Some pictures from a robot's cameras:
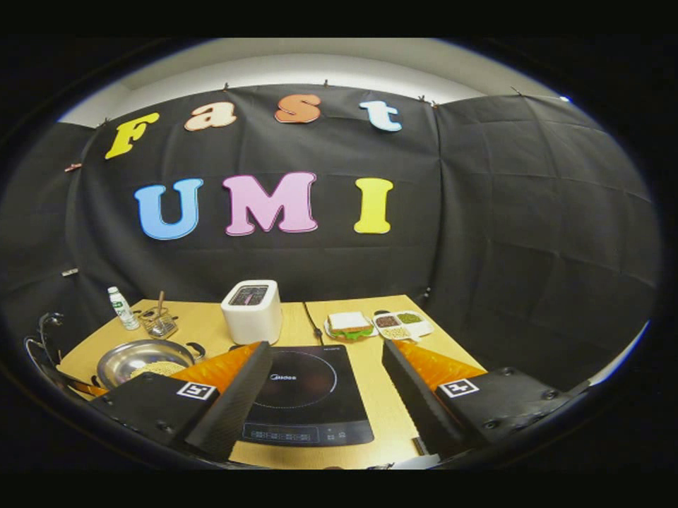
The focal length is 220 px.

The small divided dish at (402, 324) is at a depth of 57.2 cm.
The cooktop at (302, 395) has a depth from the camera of 27.5 cm.
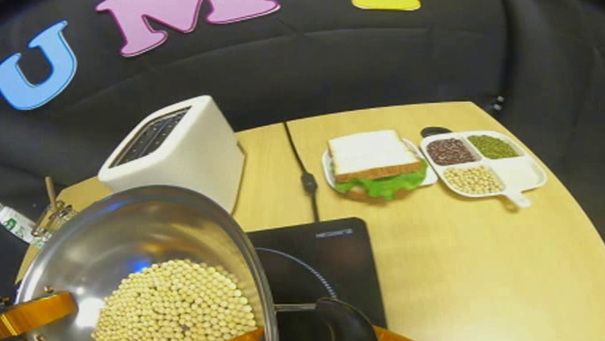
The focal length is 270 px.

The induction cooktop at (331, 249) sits 22.6 cm from the camera.
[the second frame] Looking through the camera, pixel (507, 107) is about 59.9 cm away.
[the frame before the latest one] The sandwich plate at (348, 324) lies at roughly 52.2 cm from the camera.
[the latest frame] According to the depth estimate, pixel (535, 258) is 19.7 cm from the camera.
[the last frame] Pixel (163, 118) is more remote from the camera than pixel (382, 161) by 5.4 cm.
